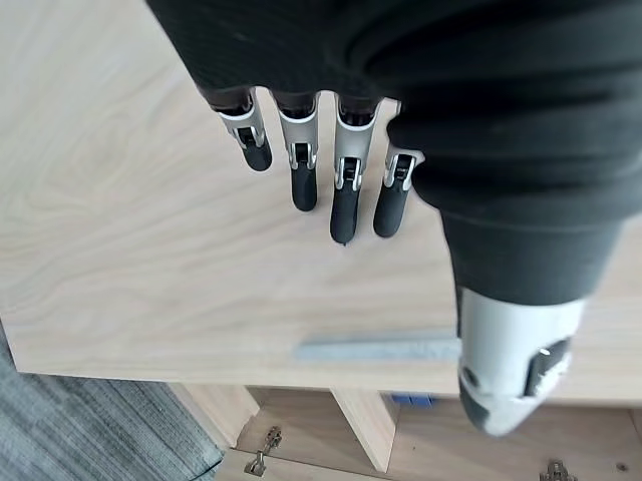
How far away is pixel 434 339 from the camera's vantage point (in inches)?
7.65

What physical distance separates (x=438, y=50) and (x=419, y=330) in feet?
0.548

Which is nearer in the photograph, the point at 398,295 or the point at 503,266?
the point at 503,266

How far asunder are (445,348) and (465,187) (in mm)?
155

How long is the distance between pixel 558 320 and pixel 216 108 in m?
0.128

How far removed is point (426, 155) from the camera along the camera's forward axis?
6.6 centimetres

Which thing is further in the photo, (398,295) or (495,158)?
(398,295)

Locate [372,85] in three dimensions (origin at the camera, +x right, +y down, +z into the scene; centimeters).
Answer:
(0.9, -3.5, 6.4)

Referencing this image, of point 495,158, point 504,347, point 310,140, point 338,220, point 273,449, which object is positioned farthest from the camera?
point 273,449

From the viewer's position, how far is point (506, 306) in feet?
0.243

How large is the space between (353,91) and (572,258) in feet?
0.195

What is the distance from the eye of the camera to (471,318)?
0.083 meters

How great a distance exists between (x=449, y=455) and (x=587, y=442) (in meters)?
0.199

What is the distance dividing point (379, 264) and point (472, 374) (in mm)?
123

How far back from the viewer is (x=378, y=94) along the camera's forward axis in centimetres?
6.7

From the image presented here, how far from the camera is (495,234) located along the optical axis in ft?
0.209

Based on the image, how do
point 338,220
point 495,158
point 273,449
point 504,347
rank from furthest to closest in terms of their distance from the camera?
1. point 273,449
2. point 338,220
3. point 504,347
4. point 495,158

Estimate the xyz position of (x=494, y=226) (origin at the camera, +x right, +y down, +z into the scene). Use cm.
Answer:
(3.3, -0.6, 6.3)

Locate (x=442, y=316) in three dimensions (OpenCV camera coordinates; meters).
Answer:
(0.070, 0.035, 0.190)

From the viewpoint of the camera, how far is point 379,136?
19.1cm

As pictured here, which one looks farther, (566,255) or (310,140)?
(310,140)

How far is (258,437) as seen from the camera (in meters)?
0.755

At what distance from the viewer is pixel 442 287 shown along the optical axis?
0.189 metres
